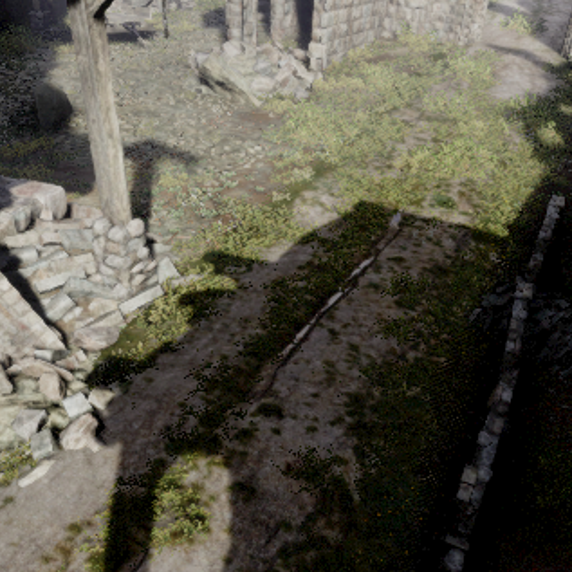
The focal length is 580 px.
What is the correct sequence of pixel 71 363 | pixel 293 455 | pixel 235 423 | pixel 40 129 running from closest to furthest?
pixel 293 455, pixel 235 423, pixel 71 363, pixel 40 129

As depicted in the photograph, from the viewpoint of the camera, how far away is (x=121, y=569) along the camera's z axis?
565 centimetres

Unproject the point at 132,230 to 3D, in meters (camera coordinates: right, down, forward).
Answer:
(-2.21, -0.77, 9.02)

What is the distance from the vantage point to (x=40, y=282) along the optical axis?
889cm

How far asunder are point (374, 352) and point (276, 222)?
409 cm

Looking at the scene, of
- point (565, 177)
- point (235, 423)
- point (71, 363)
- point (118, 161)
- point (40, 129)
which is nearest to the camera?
point (235, 423)

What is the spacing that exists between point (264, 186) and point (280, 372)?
5831 mm

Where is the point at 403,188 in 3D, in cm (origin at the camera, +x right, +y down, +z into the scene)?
(256, -206, 1250)

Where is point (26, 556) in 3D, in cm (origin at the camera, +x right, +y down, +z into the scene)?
(-252, 267, 578)

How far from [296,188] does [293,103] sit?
5.06m

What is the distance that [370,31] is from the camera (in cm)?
2130

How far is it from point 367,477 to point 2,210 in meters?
7.08

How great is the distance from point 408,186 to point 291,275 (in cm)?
412

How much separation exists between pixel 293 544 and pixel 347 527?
0.62 meters

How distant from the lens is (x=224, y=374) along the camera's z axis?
7.92 metres

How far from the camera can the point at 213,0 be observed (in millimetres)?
30505

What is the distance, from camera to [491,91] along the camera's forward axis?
687 inches

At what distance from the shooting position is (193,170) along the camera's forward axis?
13.4 meters

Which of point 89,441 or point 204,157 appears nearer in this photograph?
point 89,441

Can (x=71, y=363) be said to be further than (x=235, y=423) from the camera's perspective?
Yes

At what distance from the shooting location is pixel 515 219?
38.1 ft

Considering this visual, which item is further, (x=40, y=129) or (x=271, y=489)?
(x=40, y=129)

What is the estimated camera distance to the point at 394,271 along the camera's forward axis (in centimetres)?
992
